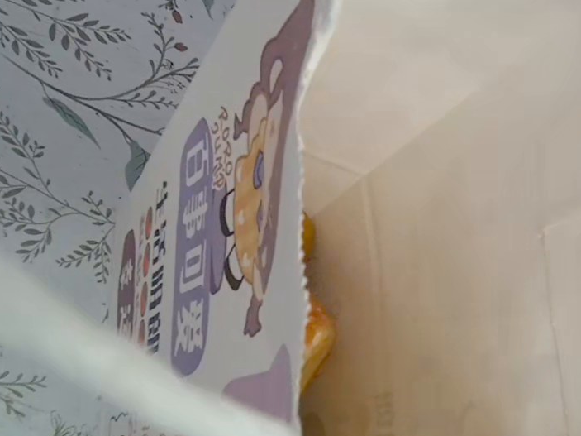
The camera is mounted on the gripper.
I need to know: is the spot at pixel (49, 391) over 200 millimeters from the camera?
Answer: yep
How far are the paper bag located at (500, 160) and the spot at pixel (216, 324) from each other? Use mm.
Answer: 134 millimeters
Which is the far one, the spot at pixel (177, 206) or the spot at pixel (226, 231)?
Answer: the spot at pixel (177, 206)
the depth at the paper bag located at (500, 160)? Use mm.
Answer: 217 millimeters
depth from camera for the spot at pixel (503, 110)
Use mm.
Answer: 218 millimeters
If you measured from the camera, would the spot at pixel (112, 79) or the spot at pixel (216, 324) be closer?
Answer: the spot at pixel (216, 324)
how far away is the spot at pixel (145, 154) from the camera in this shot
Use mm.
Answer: 381 millimeters
